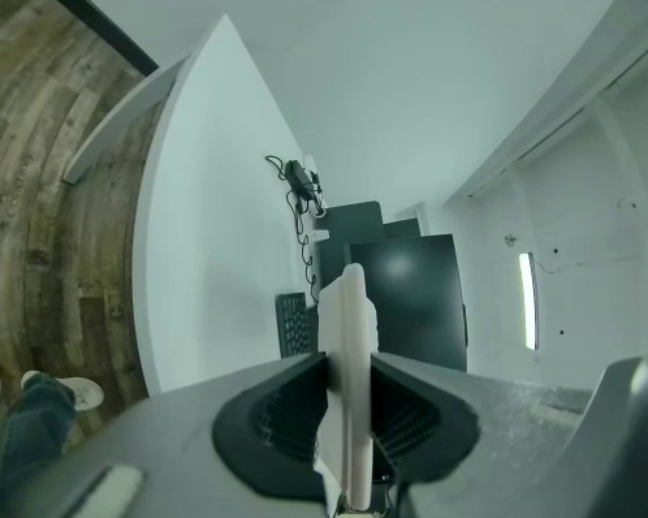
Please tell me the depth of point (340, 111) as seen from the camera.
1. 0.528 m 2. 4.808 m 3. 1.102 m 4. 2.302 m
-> 3
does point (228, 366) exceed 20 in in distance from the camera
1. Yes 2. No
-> 2
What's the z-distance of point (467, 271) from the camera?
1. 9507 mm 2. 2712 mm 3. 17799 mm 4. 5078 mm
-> 2
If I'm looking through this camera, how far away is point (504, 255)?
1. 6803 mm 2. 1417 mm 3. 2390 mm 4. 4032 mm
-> 3
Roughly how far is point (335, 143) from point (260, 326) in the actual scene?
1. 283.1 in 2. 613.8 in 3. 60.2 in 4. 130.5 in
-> 3
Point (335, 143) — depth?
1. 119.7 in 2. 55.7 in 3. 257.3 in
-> 2
